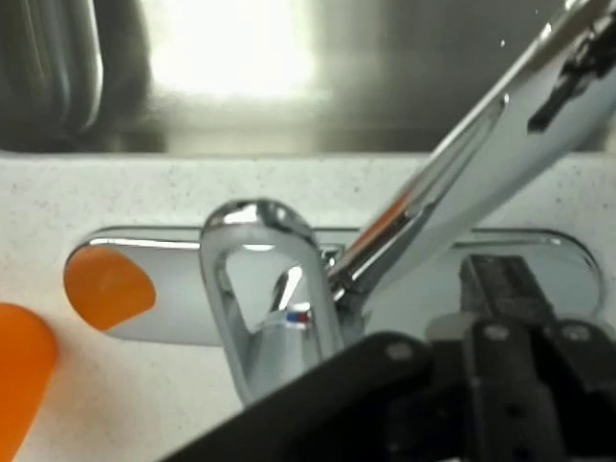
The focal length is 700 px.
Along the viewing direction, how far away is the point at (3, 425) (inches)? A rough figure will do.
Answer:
Around 13 inches.
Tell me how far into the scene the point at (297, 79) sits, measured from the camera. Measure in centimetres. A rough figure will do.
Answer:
Around 46 centimetres.
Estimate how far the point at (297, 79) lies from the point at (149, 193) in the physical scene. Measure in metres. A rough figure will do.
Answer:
Around 0.16 metres.
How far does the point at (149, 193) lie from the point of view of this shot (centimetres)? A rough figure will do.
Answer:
Around 34 centimetres.
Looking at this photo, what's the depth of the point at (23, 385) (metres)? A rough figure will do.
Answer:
Around 0.34 metres.
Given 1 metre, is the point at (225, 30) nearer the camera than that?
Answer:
Yes.
